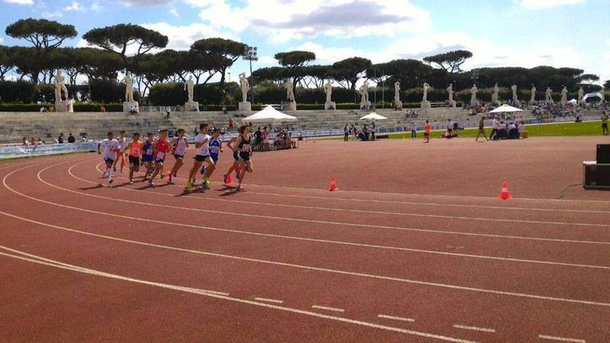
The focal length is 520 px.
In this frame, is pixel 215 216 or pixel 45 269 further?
pixel 215 216

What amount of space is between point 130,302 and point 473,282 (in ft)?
12.9

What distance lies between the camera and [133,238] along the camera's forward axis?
29.6 ft

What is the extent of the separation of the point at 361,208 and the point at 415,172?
6.55 metres

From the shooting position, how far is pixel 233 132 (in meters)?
49.8

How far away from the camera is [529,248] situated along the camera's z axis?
24.6 feet

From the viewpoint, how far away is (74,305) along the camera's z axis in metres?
5.79

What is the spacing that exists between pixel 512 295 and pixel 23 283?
5903 mm

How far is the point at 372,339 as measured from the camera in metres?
4.64

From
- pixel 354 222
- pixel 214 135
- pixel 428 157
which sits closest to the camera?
pixel 354 222

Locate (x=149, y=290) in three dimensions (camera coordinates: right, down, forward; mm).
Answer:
(-1850, 1416, 6207)

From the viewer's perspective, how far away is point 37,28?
70375 millimetres

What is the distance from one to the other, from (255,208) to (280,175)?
21.6ft

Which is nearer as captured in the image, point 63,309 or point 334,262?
point 63,309

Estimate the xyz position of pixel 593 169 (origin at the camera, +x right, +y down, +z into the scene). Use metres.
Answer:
(6.87, -0.05, 12.45)

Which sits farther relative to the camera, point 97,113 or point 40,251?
point 97,113

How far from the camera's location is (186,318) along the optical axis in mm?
5281

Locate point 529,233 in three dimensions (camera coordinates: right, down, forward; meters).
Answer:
(3.59, 0.99, 8.36)

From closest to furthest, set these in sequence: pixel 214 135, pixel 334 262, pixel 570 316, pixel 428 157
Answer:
pixel 570 316 < pixel 334 262 < pixel 214 135 < pixel 428 157

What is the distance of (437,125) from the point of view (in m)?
64.4

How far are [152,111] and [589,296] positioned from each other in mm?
52741

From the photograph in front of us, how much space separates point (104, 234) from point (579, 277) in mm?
7554

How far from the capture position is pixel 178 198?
13383mm
